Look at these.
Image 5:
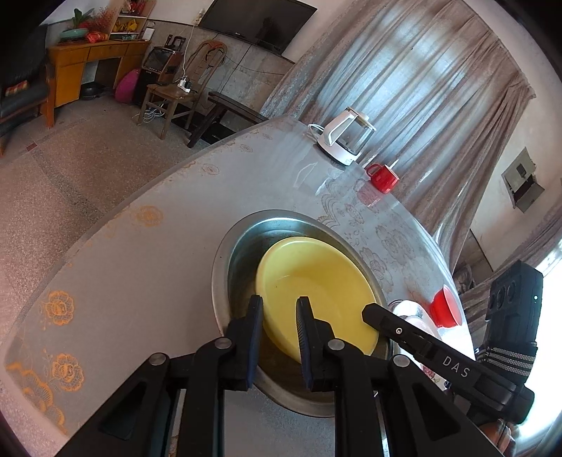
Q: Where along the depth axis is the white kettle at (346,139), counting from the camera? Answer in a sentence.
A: Measured from the camera, the white kettle at (346,139) is 58 cm away.
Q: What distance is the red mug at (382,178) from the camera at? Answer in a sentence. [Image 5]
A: Measured from the camera, the red mug at (382,178) is 69 cm away.
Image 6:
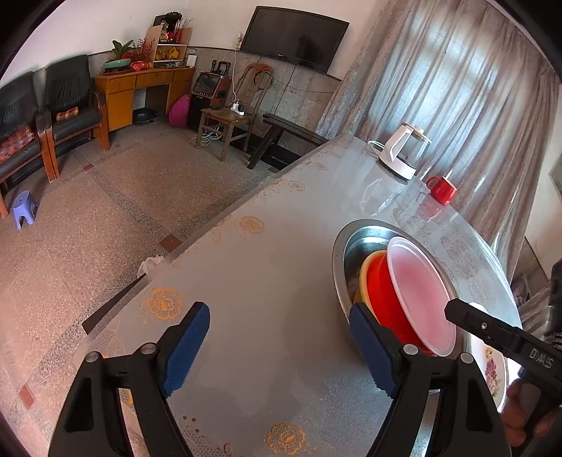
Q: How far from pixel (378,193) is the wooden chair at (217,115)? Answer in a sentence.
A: The Euclidean distance from the wooden chair at (217,115) to pixel (378,193) measures 180 cm.
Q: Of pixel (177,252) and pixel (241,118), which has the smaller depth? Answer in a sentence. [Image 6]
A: For pixel (177,252) versus pixel (241,118), closer to the camera is pixel (177,252).
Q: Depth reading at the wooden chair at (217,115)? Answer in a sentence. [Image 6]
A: The wooden chair at (217,115) is at a depth of 164 cm.
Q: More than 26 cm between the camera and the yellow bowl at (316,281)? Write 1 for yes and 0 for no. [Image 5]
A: 0
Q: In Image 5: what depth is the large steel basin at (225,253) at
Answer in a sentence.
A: Measured from the camera, the large steel basin at (225,253) is 13 cm away.
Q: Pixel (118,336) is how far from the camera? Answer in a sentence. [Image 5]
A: Measured from the camera, pixel (118,336) is 11 cm away.
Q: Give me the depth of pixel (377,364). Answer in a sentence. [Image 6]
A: The depth of pixel (377,364) is 7 cm.
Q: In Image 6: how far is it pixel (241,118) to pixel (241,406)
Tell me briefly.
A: Straight-line distance, pixel (241,118) to pixel (241,406): 208 cm.
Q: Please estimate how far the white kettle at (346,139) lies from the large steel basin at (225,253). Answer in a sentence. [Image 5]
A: The white kettle at (346,139) and the large steel basin at (225,253) sit about 60 cm from each other.
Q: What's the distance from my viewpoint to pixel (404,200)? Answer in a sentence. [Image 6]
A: Pixel (404,200) appears at a camera distance of 46 cm.
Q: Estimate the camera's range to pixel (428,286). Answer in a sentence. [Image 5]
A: The depth of pixel (428,286) is 47 cm.
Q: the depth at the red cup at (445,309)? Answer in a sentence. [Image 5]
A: The photo places the red cup at (445,309) at a depth of 35 cm.
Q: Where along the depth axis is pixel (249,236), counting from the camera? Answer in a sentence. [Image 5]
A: Pixel (249,236) lies at roughly 16 cm from the camera.
